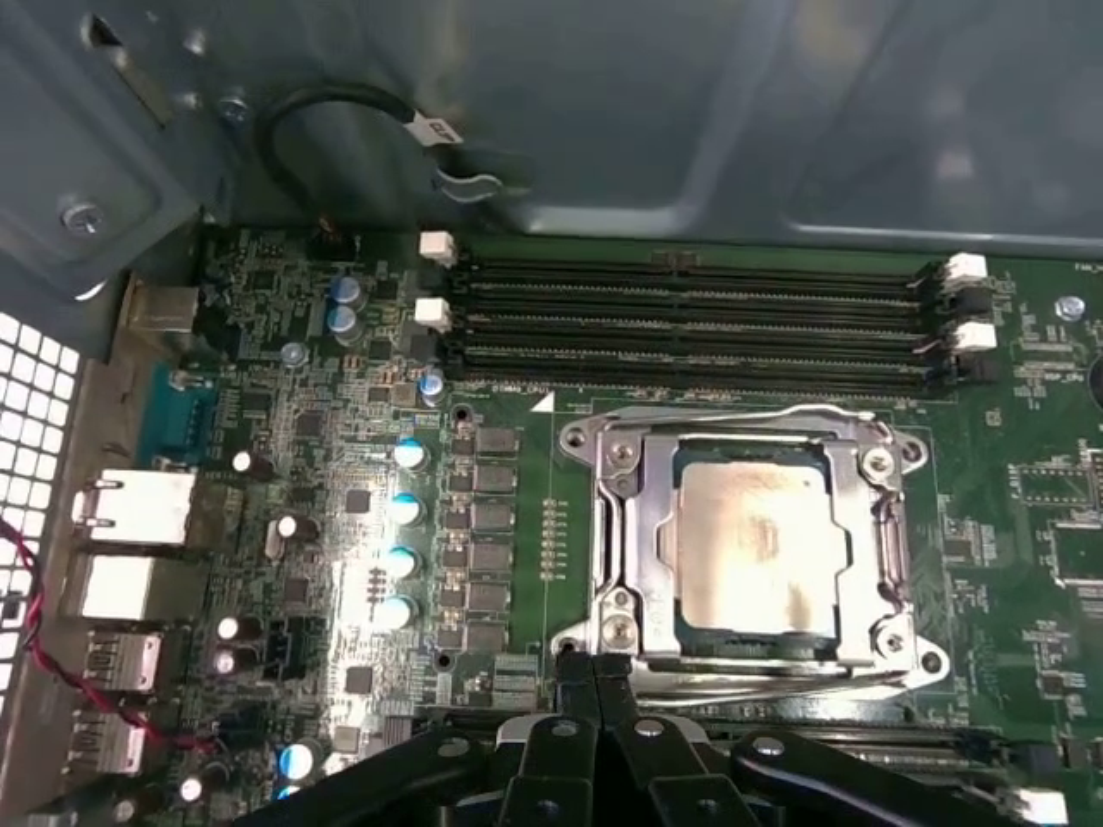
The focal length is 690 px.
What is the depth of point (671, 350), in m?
0.196
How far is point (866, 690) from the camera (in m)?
0.173
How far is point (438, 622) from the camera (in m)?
0.178
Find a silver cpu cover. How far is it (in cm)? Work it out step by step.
Location: (748, 526)
Opposite edges: (592, 557), (908, 553)
Size in the image = √((908 - 592)² + (557 - 553)²) = 316 px
True size ≈ 8.3 cm
Distance from the camera = focal length · true size / size in the image = 690 · 8.3 / 316 = 18.1 cm
